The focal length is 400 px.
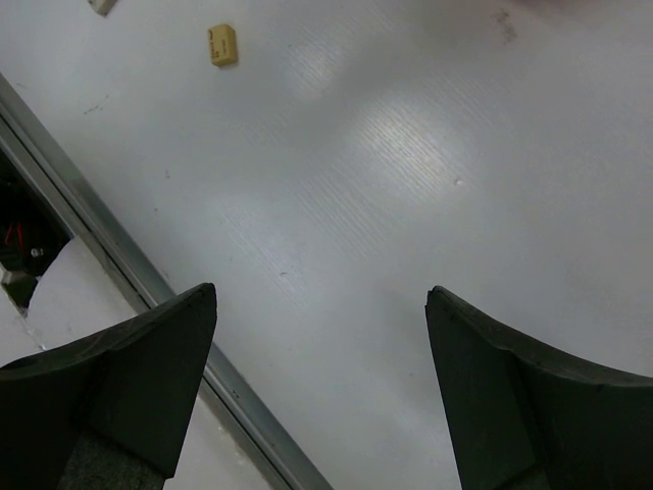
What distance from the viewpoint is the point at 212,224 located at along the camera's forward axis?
40.0cm

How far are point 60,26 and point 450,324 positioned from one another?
1.807 ft

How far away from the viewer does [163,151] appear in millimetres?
414

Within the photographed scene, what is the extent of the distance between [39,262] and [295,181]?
0.34 m

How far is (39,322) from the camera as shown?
1.593 feet

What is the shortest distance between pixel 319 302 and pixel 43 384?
30.8 centimetres

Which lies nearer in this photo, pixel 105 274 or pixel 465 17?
pixel 465 17

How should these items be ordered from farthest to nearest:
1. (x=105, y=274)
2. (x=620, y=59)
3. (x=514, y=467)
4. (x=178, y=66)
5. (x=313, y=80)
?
(x=105, y=274) → (x=178, y=66) → (x=313, y=80) → (x=620, y=59) → (x=514, y=467)

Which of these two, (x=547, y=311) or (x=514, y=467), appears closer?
(x=514, y=467)

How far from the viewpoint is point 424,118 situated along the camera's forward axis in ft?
1.07

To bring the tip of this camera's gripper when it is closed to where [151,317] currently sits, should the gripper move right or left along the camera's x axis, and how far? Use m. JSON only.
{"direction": "left", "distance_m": 0.044}

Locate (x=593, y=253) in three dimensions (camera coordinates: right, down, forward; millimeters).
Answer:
(191, 8, 294)

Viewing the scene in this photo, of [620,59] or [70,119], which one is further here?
[70,119]

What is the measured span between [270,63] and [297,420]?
33.7 centimetres

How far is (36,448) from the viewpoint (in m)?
0.06

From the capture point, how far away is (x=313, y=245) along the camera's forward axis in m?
0.37

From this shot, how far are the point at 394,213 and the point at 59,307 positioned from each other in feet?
1.35

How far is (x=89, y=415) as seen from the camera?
74 mm

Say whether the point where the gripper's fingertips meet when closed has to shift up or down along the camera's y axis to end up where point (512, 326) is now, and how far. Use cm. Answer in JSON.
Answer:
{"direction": "down", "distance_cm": 4.7}

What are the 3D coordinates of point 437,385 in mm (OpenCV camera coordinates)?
(86, 121, 338)

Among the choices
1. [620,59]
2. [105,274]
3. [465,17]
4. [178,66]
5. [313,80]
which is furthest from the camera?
[105,274]

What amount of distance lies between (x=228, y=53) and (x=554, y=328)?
36.6cm

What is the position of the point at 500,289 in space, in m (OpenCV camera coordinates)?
(0.131, 0.037, 0.317)

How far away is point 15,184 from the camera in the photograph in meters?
0.47

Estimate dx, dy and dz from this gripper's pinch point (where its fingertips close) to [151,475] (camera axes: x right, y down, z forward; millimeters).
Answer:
(-40, 39, -51)

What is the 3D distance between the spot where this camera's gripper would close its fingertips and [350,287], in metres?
0.21

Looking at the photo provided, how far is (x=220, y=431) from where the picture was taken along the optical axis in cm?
40.8
